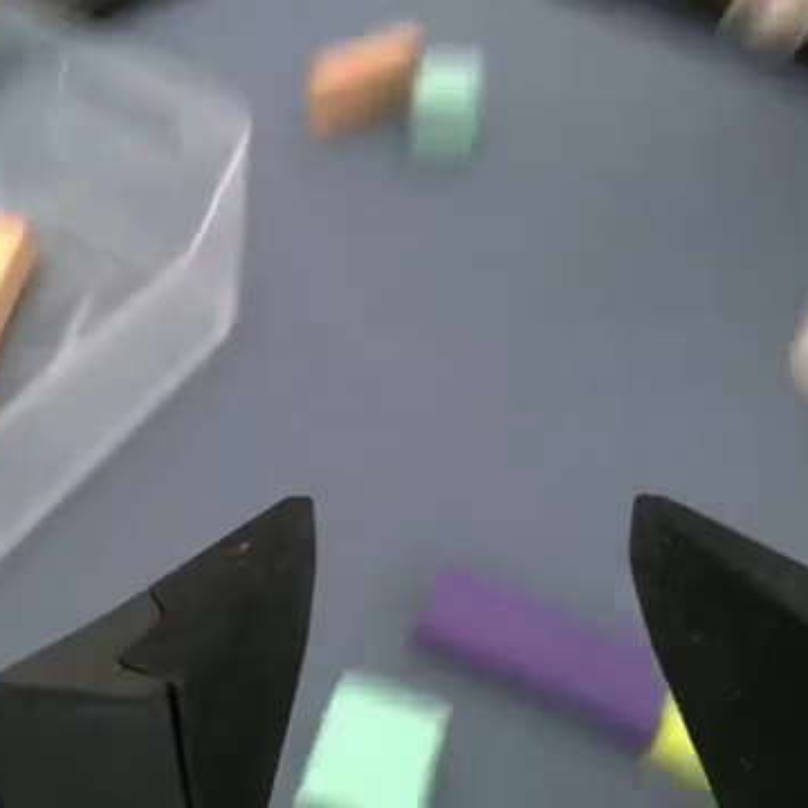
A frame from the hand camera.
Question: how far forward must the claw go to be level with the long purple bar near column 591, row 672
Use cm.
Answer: 7.5

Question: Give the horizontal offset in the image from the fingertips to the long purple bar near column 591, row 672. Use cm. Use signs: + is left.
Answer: -4.3

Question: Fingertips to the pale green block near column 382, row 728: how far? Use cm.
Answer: 11.2

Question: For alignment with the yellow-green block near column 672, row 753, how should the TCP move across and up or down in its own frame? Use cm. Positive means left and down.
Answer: [-6.5, 10.6]

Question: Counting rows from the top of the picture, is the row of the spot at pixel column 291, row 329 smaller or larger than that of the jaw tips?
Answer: smaller

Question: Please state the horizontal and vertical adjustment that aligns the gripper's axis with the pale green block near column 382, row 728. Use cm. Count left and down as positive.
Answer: [1.7, 9.3]

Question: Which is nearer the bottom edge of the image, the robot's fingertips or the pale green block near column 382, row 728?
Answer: the pale green block near column 382, row 728

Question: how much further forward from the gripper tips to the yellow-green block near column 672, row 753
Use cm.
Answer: 6.3

